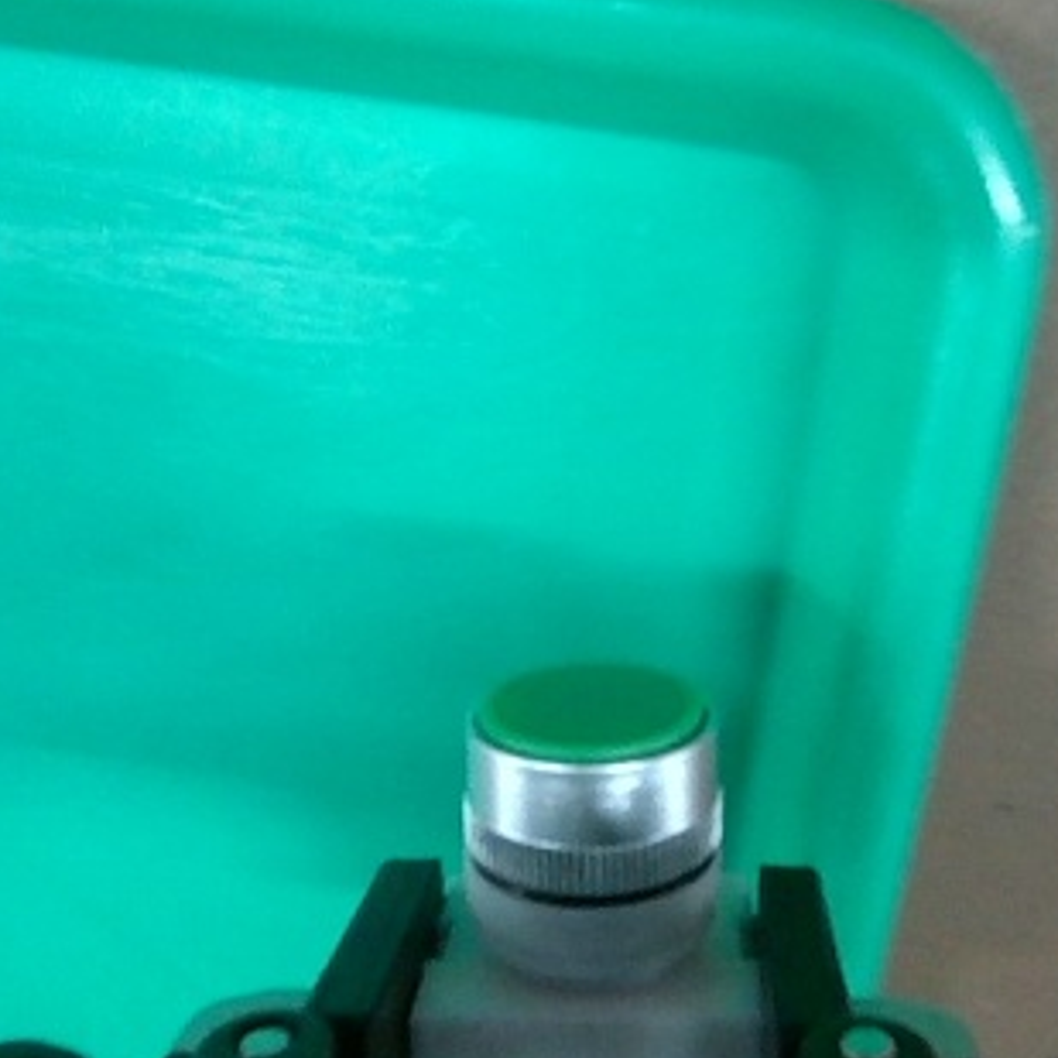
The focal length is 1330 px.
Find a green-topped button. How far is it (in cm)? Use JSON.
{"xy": [576, 713], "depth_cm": 14.7}
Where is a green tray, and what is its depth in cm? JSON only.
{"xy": [166, 337], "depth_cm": 18.1}
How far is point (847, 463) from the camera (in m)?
0.169
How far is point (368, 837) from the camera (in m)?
0.208
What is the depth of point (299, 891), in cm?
21.3
